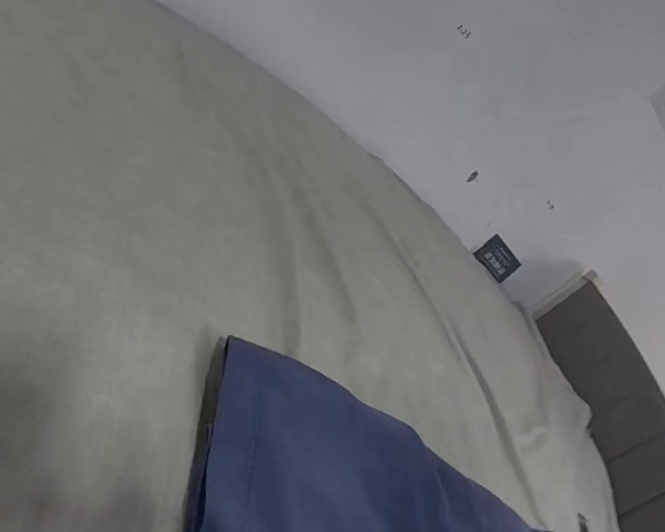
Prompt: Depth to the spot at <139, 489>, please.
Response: Close to 5.0in.

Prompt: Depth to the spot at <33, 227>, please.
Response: Close to 6.7in.

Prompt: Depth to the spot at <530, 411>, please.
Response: Close to 26.2in.

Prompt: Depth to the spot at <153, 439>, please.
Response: Close to 5.8in.

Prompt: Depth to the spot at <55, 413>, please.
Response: Close to 4.8in.

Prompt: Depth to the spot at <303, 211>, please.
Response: Close to 16.6in.

